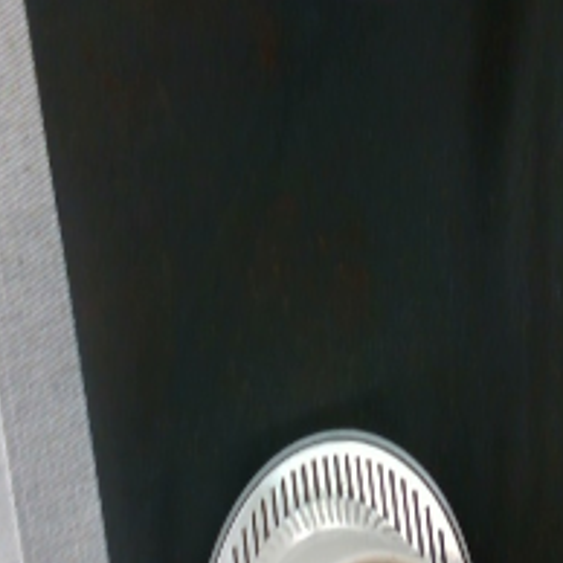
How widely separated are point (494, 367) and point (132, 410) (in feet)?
0.669

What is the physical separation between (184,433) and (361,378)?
0.327ft

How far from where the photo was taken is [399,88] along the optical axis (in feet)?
1.340

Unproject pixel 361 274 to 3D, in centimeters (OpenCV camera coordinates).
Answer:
(4.5, -0.3, 40.1)

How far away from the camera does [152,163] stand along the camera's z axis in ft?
1.274

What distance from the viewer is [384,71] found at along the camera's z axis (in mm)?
408

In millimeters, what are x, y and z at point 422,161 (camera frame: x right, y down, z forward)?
(81, -46, 408)

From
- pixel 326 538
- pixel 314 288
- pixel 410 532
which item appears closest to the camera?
pixel 326 538

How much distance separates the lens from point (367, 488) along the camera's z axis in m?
0.368

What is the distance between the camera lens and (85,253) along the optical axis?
382 mm

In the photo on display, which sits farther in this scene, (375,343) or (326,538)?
(375,343)

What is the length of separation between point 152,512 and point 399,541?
13.0 cm

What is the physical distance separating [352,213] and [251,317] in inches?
2.75

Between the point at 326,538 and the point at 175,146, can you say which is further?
the point at 175,146

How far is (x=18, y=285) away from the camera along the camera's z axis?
1.238ft

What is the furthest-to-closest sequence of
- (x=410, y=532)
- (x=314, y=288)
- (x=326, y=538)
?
(x=314, y=288)
(x=410, y=532)
(x=326, y=538)

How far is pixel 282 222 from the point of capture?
1.301 ft

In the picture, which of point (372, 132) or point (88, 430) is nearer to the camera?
point (88, 430)

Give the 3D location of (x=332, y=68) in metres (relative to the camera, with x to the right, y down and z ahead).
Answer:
(0.029, -0.080, 0.404)

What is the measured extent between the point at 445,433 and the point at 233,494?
12.1 centimetres

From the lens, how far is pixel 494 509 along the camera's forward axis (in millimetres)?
401

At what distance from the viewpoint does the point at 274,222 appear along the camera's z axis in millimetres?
396

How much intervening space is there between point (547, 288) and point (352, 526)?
157mm
